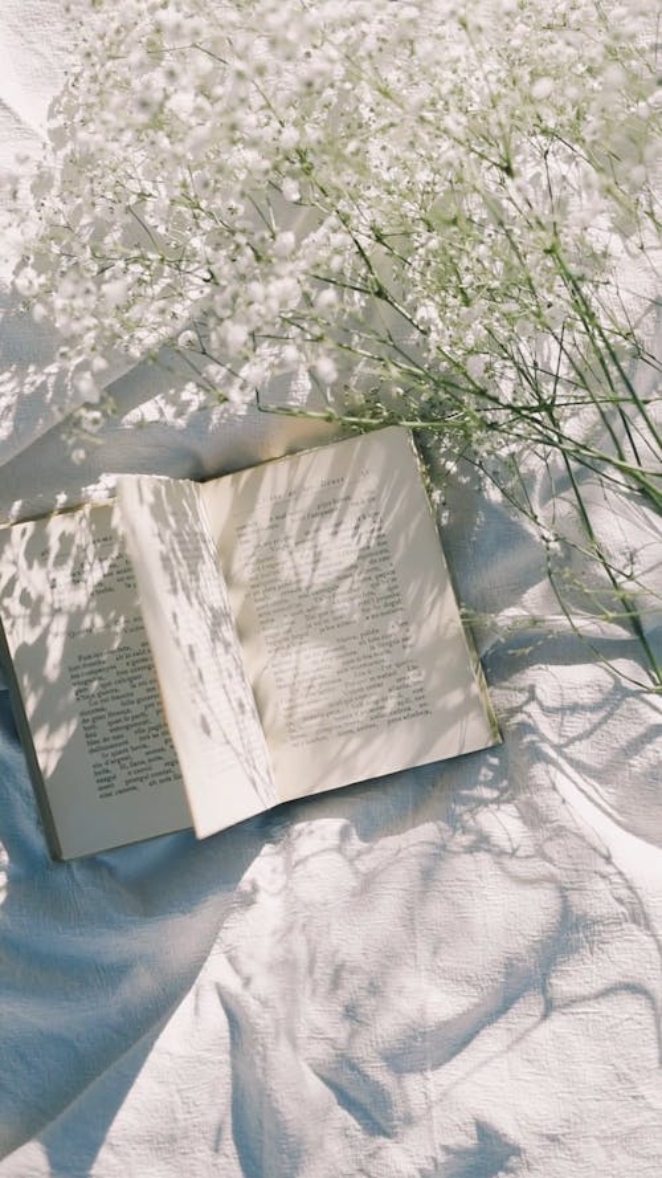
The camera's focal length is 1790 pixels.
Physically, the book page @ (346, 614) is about 175 mm in length.
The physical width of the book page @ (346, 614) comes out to 114 mm.
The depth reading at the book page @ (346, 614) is 955 mm.
